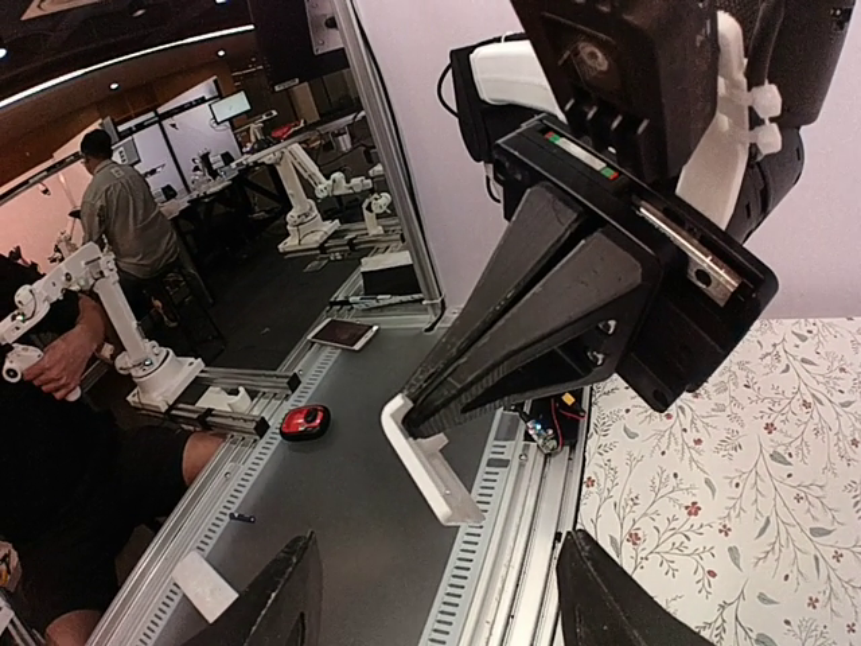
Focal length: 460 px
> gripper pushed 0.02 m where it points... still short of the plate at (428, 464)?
Yes
